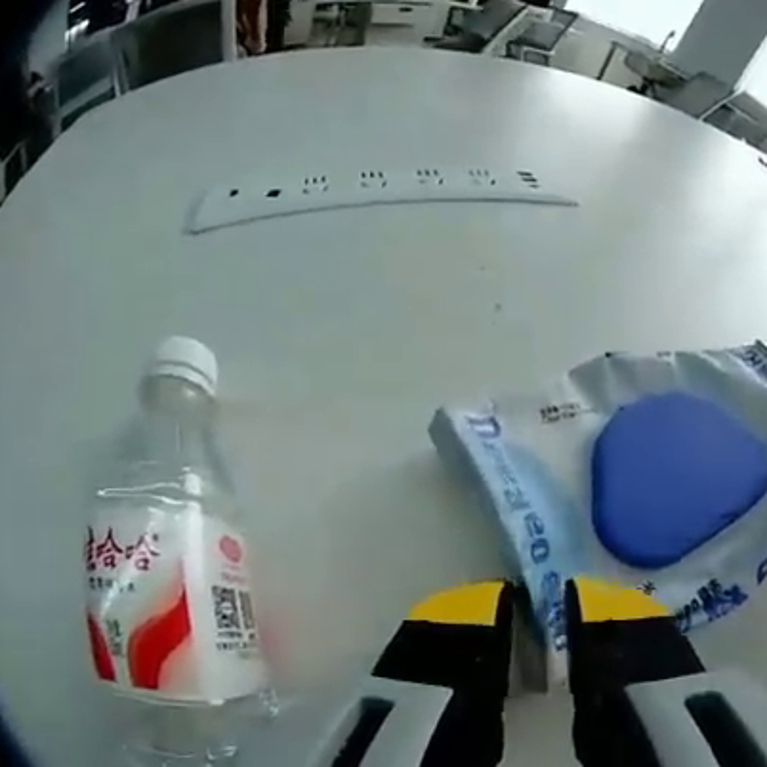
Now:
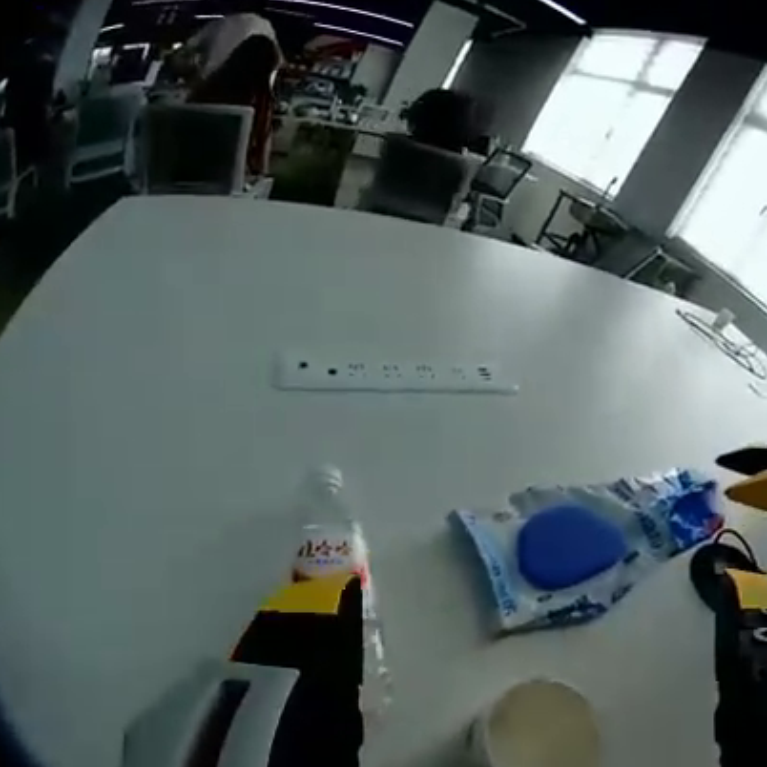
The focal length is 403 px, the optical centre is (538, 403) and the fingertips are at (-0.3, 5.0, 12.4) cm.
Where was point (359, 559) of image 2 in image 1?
[189, 564]
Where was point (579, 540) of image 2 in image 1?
[706, 461]
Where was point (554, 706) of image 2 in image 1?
out of view
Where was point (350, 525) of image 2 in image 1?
[180, 486]
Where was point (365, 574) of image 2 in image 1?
[204, 583]
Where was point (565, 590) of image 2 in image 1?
[675, 569]
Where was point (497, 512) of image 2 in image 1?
[547, 403]
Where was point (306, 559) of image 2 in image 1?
[86, 576]
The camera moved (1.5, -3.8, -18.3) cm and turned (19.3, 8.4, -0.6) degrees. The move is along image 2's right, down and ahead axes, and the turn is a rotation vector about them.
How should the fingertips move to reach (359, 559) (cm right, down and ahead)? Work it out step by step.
In image 1: (189, 564)
Lens distortion: too large to triangulate
Estimated depth ≈ 21.4 cm
Right of the camera ≈ -10.9 cm
Down from the camera ≈ 9.5 cm
From the fingertips = (right, down, depth) - fingertips = (-10.9, 9.5, 21.4) - (-0.3, 5.0, 12.4) = (-10.6, 4.5, 9.0) cm
Between the fingers? no
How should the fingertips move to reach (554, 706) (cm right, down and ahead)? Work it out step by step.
In image 1: out of view, so can't triangulate
Estimated depth ≈ 16.9 cm
Right of the camera ≈ 0.8 cm
Down from the camera ≈ 16.1 cm
From the fingertips = (right, down, depth) - fingertips = (0.8, 16.1, 16.9) - (-0.3, 5.0, 12.4) = (1.1, 11.1, 4.5) cm
Between the fingers? no
